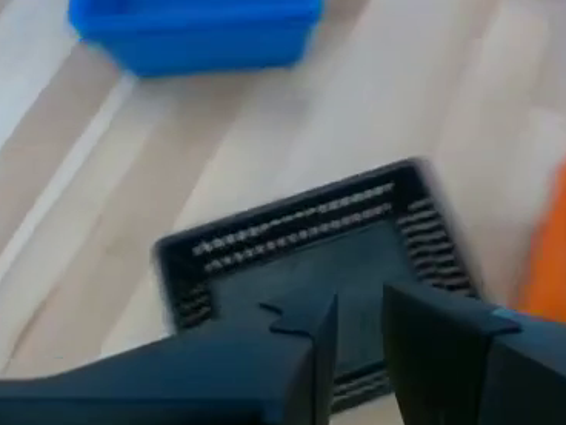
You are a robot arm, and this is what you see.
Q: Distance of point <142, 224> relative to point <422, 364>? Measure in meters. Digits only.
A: 0.29
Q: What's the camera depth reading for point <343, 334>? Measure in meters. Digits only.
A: 0.30
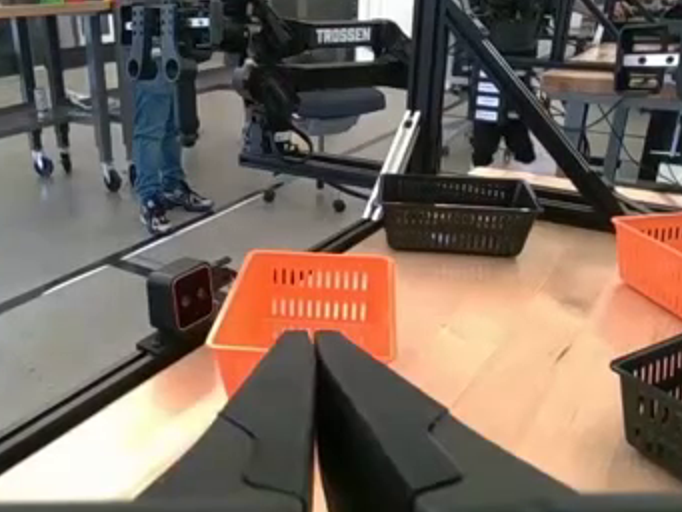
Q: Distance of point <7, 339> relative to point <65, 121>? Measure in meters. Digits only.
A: 1.87
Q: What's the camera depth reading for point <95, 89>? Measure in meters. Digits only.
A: 3.53
